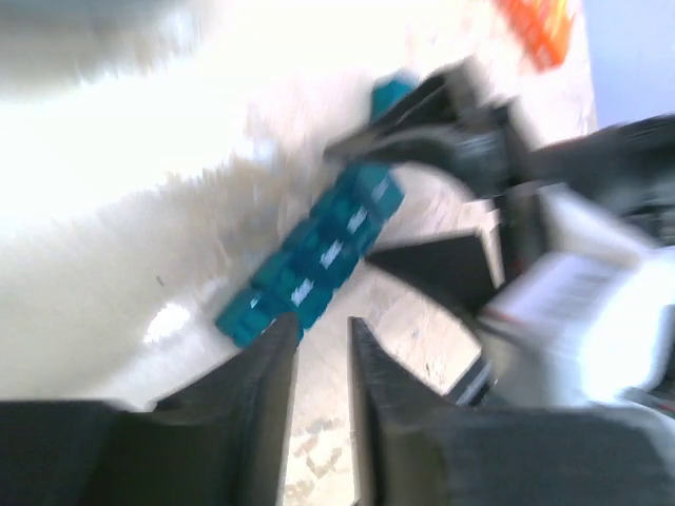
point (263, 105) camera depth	9.0 in
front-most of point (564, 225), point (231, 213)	Point (564, 225)
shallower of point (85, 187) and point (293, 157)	Point (85, 187)
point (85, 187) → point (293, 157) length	4.3 in
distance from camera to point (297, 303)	8.7 in
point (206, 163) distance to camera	8.2 in
